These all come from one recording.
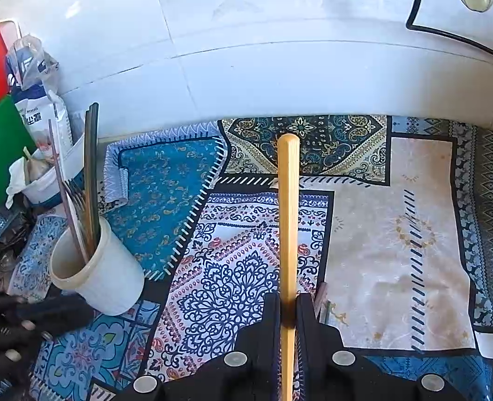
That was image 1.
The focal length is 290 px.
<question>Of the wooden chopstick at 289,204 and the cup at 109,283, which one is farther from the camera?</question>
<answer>the cup</answer>
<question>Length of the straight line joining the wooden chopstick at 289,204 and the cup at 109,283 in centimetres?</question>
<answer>approximately 25.8 cm</answer>
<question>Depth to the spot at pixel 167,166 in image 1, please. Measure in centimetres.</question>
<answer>approximately 48.2 cm</answer>
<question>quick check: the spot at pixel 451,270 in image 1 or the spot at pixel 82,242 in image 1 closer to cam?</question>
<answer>the spot at pixel 451,270 in image 1</answer>
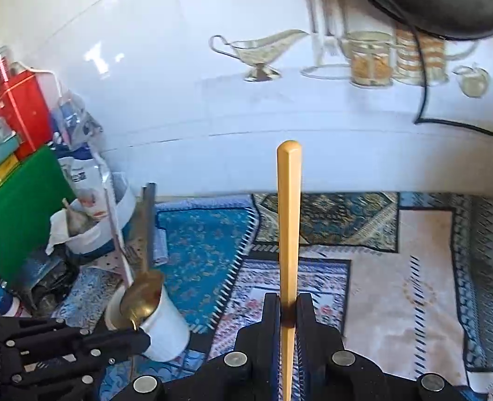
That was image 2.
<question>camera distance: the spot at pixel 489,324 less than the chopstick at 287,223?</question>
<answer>nope</answer>
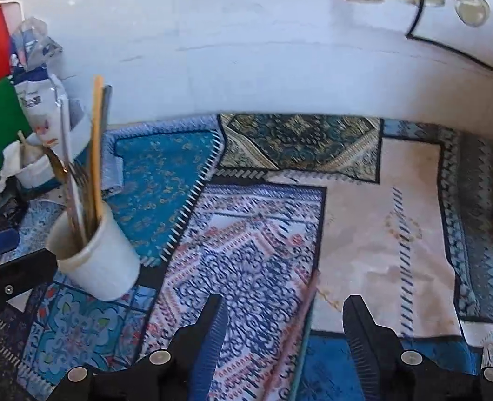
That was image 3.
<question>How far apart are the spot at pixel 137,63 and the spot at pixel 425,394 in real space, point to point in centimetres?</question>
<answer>approximately 50.4 cm</answer>
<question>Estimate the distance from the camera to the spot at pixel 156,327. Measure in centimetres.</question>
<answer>approximately 28.0 cm</answer>
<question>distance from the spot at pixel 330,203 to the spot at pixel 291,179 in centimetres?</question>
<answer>approximately 6.6 cm</answer>
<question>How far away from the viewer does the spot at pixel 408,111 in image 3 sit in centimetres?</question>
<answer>approximately 34.2 cm</answer>
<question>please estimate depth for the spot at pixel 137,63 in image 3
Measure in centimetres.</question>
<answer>approximately 40.8 cm</answer>
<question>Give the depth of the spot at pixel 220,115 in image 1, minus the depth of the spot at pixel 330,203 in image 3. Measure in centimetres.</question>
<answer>7.3 cm</answer>
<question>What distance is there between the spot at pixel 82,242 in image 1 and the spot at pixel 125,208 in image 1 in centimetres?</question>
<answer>approximately 14.3 cm</answer>
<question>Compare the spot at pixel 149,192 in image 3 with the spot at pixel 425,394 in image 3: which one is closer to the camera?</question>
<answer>the spot at pixel 425,394 in image 3</answer>
